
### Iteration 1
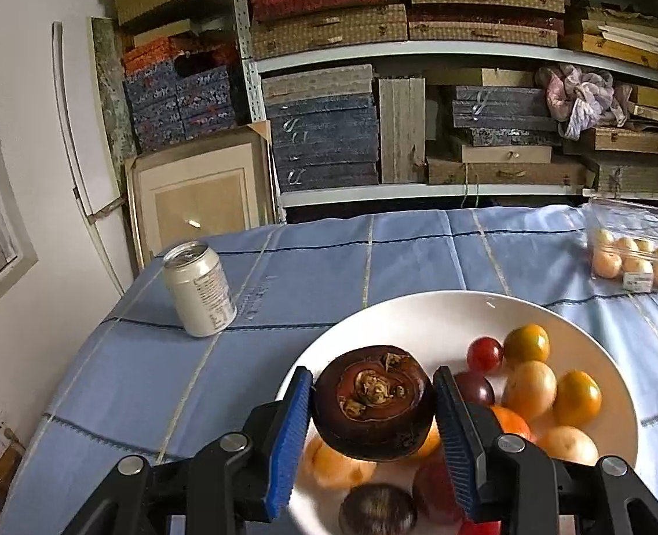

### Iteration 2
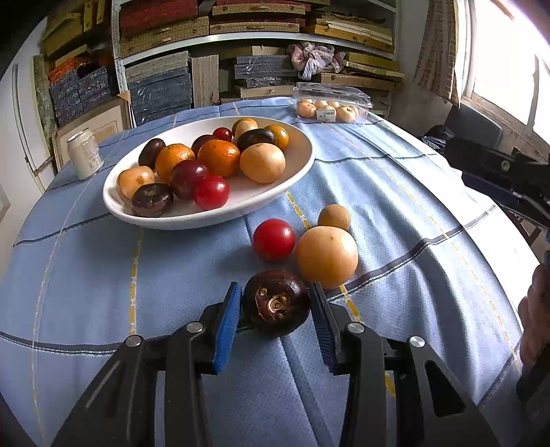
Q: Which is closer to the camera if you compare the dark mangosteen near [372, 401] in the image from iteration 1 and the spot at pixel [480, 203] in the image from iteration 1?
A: the dark mangosteen near [372, 401] in the image from iteration 1
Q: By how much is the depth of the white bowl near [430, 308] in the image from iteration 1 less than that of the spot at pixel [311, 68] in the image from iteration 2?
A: 63.7cm
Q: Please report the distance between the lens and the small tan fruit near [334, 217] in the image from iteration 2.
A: 16.5cm
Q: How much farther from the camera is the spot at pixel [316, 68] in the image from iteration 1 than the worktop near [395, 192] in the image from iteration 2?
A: 91.3cm
